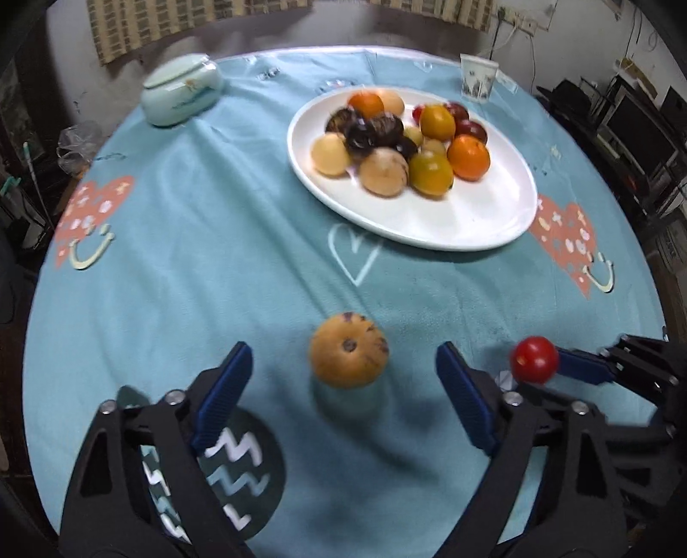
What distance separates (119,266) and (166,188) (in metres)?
0.096

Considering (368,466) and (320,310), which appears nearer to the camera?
(368,466)

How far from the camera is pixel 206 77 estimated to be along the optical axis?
25.8 cm

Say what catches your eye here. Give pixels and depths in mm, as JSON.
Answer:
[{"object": "plate", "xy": [472, 223], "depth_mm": 209}, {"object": "tan fruit", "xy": [348, 357], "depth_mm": 135}]

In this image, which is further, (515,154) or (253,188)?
(515,154)

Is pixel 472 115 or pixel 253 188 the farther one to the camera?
pixel 472 115

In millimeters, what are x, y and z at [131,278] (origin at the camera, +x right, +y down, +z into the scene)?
(-181, 5, 172)

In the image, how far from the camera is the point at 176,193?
0.217 m

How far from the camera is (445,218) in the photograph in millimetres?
210

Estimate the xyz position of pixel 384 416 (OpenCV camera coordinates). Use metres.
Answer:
(0.026, 0.089, 0.144)

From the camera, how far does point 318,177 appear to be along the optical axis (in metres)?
0.214

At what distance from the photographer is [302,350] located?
16.2 cm

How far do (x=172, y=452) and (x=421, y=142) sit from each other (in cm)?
28.5

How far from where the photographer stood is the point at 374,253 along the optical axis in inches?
7.59

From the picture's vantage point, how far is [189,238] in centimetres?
19.4

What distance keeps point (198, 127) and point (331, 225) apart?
238 mm

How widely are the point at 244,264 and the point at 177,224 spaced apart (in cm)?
8.5

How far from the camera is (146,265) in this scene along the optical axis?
179mm
